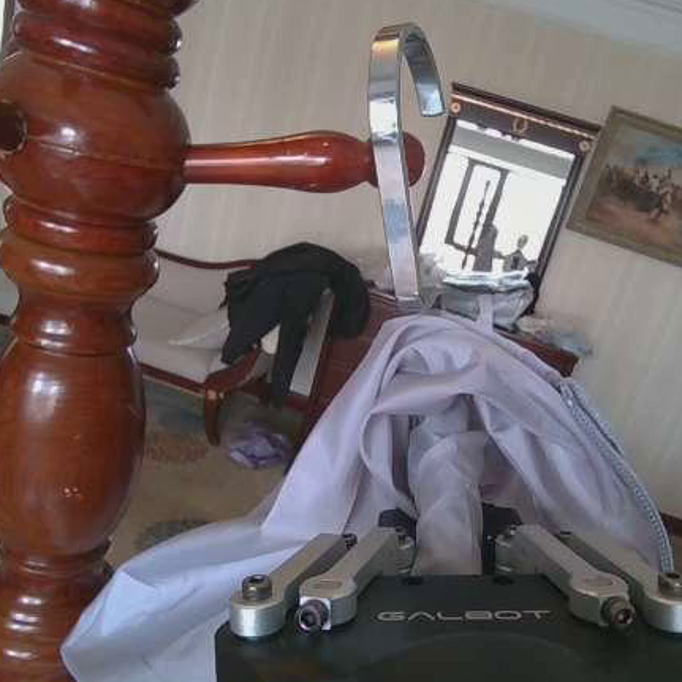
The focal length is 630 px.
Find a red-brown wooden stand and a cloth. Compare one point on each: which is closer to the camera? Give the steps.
Red-brown wooden stand: pixel (83, 125), depth ≈ 26.4 cm
Cloth: pixel (276, 291), depth ≈ 267.1 cm
Compare the depths: 26.4 < 267.1
Closer to the camera: red-brown wooden stand
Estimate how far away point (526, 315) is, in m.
3.078
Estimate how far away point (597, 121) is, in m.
3.079
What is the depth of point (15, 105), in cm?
25.5
